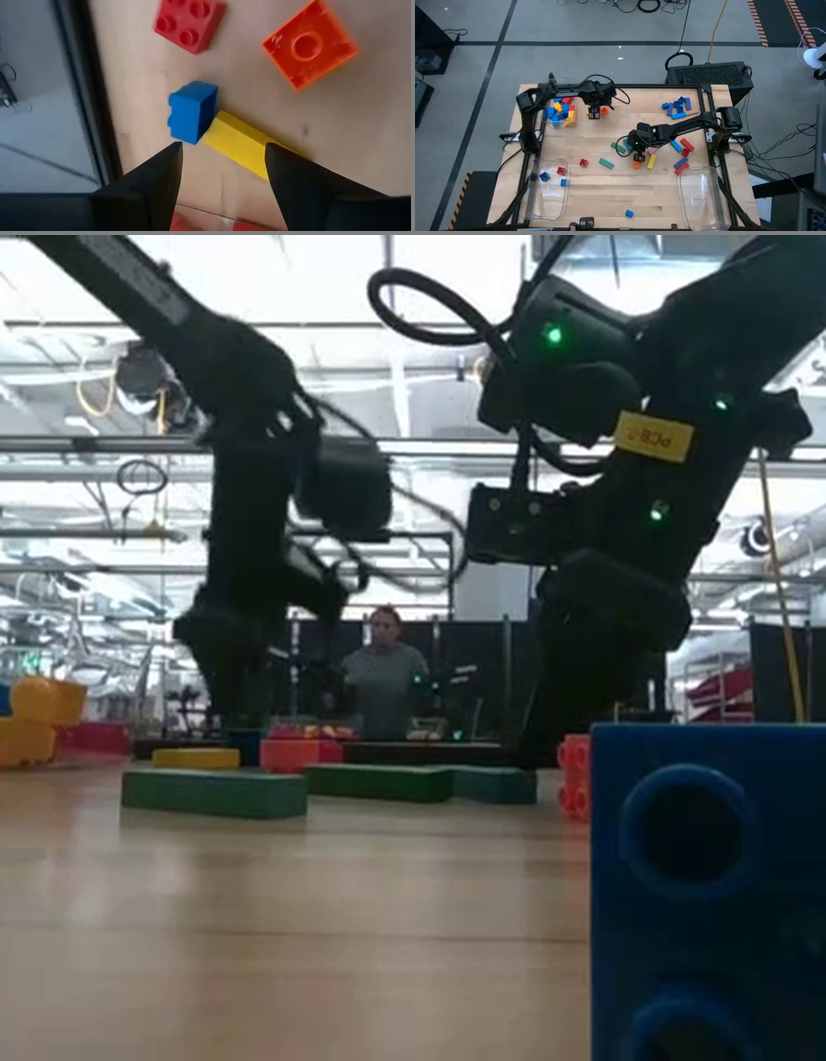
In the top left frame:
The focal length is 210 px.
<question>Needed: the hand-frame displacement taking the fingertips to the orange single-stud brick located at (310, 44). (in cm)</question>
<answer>3.8 right, 5.5 up, 0.5 forward</answer>
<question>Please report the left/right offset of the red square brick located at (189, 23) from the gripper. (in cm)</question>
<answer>2.0 left</answer>
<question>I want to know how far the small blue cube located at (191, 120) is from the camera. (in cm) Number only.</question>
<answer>12.4</answer>
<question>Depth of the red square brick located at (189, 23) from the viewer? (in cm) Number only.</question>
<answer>11.5</answer>
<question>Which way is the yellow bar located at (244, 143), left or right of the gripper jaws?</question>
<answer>right</answer>
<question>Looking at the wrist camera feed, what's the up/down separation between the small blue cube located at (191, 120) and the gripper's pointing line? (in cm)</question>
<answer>1.1 up</answer>
